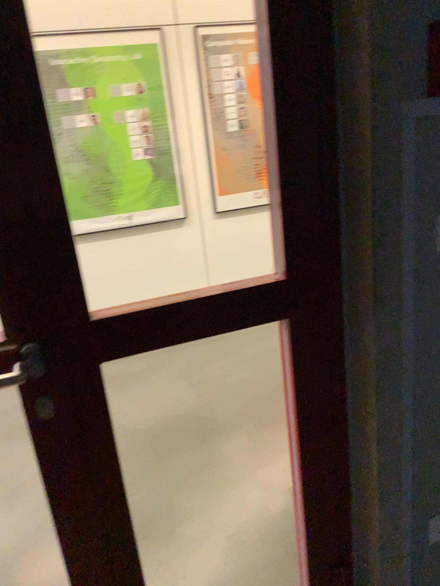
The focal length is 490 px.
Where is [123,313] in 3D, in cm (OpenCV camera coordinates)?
(-19, 5, 96)

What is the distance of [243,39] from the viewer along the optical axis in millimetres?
3420

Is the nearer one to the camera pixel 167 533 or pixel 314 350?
pixel 314 350

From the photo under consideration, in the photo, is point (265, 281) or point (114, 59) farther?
point (114, 59)

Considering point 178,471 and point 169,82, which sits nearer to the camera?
point 178,471

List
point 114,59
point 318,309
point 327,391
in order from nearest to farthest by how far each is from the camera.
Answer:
point 318,309 → point 327,391 → point 114,59

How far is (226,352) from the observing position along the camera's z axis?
11.0 ft

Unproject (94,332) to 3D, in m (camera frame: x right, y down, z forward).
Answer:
(-0.24, 0.09, 0.93)

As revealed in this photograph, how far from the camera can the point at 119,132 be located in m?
3.37

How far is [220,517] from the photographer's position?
189 cm

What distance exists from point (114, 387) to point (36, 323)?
2.21 metres

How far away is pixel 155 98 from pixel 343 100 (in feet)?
8.99

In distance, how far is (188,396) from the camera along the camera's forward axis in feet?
9.25

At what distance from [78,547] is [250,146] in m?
3.21

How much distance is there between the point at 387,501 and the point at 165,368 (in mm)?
2115

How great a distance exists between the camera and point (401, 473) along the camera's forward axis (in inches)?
46.9

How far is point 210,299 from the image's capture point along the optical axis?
3.27 ft

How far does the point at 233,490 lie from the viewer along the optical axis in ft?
6.69

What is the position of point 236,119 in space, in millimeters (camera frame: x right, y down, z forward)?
(127, -1252, 3633)

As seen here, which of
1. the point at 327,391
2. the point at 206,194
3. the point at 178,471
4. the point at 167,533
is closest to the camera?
the point at 327,391

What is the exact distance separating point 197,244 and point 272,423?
1.69 m

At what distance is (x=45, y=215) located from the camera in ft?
2.80

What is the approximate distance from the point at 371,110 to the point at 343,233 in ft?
0.81
